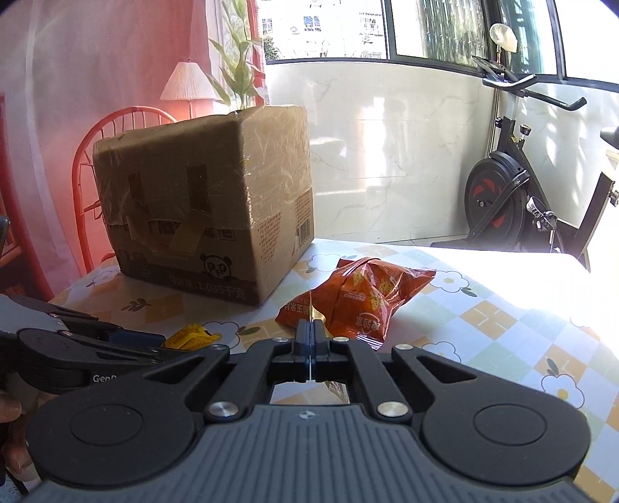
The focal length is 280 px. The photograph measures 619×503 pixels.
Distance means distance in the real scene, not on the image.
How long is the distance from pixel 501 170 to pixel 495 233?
30.7cm

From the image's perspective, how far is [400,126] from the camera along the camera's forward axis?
132.7 cm

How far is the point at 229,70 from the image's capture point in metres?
0.833

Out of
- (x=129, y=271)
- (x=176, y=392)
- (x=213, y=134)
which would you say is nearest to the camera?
(x=176, y=392)

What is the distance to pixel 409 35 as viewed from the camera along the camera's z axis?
47.34 inches

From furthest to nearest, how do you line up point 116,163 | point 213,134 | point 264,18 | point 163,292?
point 264,18
point 163,292
point 116,163
point 213,134

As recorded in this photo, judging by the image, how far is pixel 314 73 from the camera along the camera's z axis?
1.172m

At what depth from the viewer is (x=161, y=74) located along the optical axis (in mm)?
577

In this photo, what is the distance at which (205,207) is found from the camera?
0.299 m

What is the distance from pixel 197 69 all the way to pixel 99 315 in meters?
0.739

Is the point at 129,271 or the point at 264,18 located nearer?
the point at 129,271

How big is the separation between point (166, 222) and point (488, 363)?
39.3 cm

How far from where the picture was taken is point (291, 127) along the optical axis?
0.353 m

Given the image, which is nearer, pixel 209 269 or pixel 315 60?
pixel 209 269

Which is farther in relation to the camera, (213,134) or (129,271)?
(129,271)

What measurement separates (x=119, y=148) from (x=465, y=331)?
0.471 m

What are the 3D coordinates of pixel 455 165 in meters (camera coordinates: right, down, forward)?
(0.845, -0.512, 1.432)

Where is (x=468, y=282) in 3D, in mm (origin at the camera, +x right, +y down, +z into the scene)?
(223, 37, 352)

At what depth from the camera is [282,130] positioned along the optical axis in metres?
0.325

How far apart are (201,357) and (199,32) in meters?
0.958

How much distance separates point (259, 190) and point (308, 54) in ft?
4.379

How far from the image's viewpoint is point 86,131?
1.405 ft

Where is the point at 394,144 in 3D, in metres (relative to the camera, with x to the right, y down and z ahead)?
(0.456, -0.571, 1.368)
